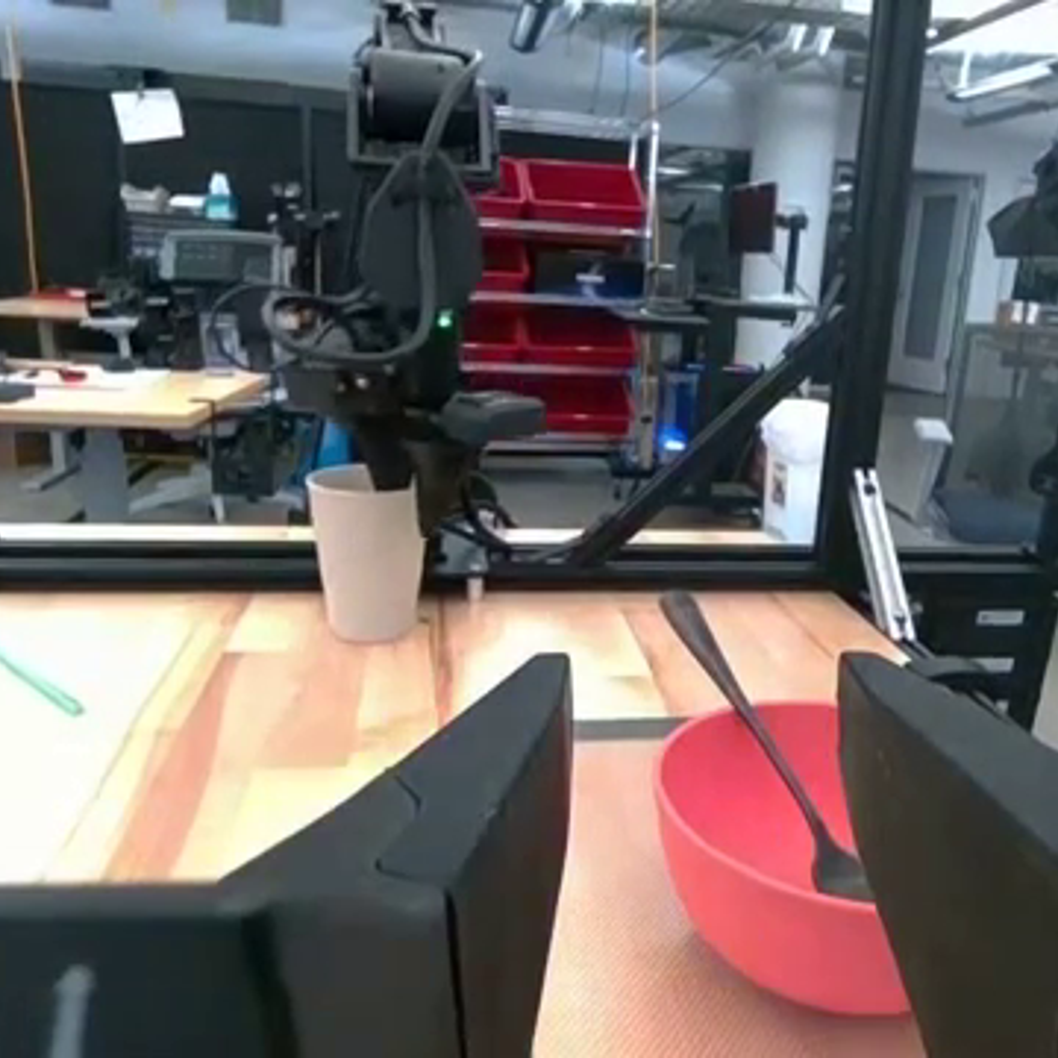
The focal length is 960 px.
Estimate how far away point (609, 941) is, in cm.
37.8
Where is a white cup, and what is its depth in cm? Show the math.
Pixel: (365, 518)
Edges: (357, 466), (383, 641)
Size in the image = √((383 - 357)² + (641 - 466)²) = 177 px
True size ≈ 12.0 cm
Depth = focal length · true size / size in the image = 960 · 12.0 / 177 = 65.1 cm
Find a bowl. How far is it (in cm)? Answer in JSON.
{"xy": [797, 936], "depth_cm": 30.4}
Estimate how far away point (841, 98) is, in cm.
454.4
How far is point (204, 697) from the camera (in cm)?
55.8
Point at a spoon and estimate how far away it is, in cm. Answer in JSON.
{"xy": [697, 642], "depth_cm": 44.2}
